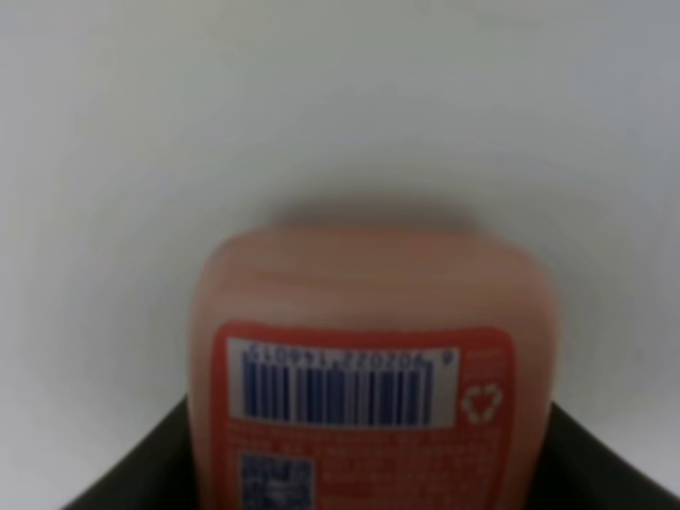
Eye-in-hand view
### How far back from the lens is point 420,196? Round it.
It's roughly 11cm from the lens.

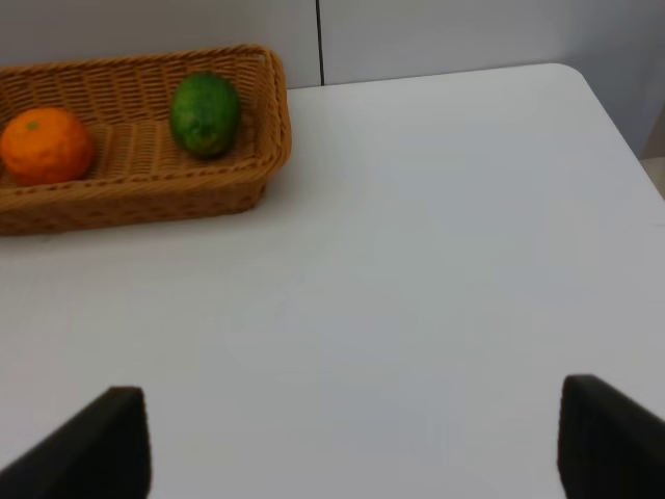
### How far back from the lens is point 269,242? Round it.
It's roughly 48cm from the lens.

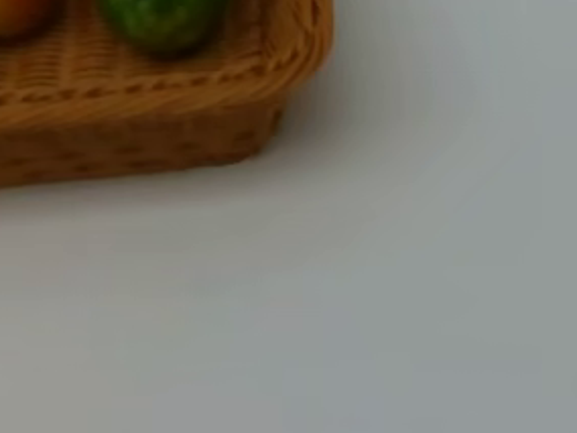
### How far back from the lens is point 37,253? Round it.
It's roughly 49cm from the lens.

